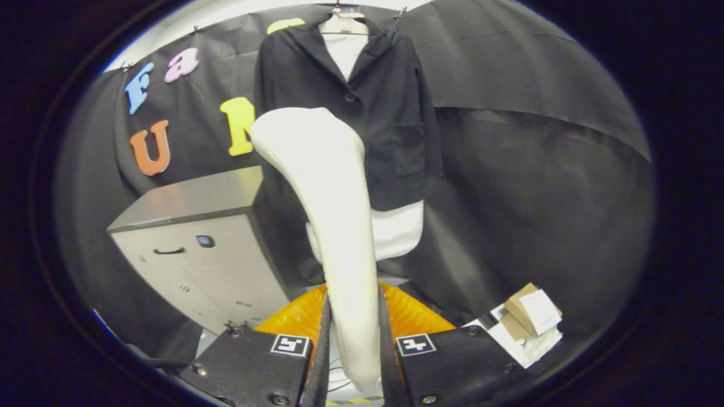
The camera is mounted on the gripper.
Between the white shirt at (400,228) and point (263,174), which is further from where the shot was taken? the white shirt at (400,228)
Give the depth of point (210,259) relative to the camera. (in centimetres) 31.7 cm
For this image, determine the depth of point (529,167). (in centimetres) 45.0 cm
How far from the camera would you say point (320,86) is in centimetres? 35.0 cm
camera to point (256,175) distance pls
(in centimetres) 45.7 cm
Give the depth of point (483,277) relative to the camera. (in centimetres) 79.1 cm
